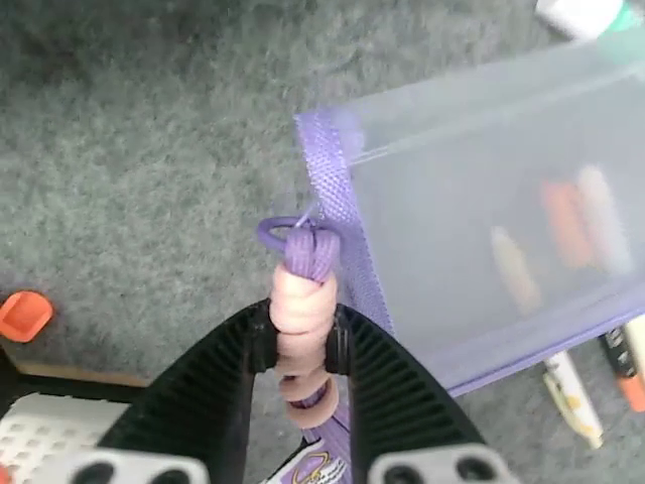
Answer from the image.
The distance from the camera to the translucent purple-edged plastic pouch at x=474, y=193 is 7.7in.
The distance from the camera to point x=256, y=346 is 4.5in.
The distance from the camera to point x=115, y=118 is 6.9in.
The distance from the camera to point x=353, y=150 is 7.3in.
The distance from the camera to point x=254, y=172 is 7.3in.
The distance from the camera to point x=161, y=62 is 6.7in.
